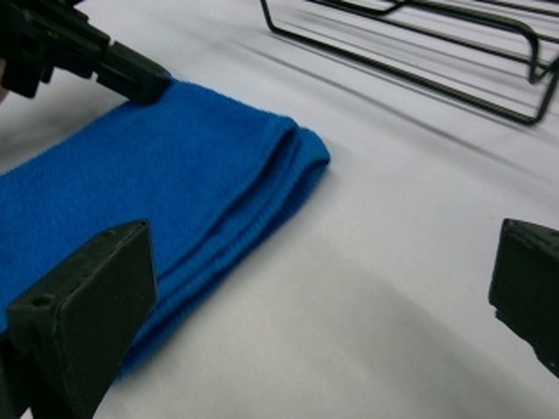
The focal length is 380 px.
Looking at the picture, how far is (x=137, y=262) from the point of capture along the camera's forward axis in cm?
8.4

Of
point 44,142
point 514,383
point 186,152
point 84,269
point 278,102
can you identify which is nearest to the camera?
point 84,269

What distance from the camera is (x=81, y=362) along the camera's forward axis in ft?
0.212

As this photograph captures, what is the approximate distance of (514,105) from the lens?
189 millimetres

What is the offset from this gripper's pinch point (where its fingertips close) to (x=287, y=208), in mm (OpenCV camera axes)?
(-7, -7, 69)

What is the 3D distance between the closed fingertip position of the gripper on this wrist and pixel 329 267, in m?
0.051

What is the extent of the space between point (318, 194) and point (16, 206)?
160 millimetres

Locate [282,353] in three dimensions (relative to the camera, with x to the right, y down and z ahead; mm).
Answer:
(1, 54, 143)

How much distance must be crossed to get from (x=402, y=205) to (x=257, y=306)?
78 mm

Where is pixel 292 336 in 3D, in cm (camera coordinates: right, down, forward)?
(0.5, 4.9, 14.6)

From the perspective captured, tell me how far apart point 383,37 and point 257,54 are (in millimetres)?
88

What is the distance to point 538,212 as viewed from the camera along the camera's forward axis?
0.152 m

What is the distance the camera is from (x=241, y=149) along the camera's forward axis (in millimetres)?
196

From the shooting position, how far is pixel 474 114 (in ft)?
0.628

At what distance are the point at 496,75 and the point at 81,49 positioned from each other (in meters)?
0.235

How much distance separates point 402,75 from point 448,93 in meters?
0.029

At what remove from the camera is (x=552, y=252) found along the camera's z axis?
2.94 inches

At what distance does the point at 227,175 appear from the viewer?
187 mm

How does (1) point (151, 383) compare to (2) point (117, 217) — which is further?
(2) point (117, 217)

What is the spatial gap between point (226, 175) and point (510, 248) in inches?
5.20

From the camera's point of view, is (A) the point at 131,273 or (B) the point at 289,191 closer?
(A) the point at 131,273

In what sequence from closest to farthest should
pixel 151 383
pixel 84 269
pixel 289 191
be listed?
pixel 84 269 < pixel 151 383 < pixel 289 191

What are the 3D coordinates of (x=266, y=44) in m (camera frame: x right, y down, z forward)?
(-0.010, -0.122, 0.279)

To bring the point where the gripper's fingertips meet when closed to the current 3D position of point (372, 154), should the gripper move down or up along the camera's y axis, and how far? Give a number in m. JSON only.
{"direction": "up", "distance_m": 0.034}

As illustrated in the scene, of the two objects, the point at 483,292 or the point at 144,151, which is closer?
the point at 483,292

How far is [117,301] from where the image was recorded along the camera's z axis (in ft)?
0.250

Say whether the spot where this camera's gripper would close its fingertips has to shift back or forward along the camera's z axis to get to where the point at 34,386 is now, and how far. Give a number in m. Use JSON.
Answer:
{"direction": "back", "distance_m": 0.050}
